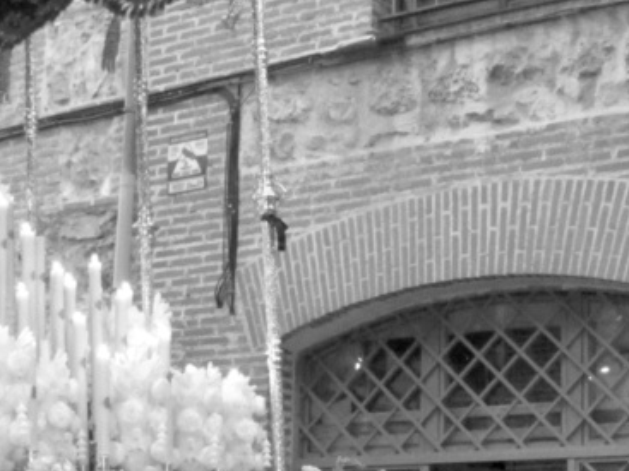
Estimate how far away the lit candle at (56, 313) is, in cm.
572.7
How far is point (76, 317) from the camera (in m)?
5.71
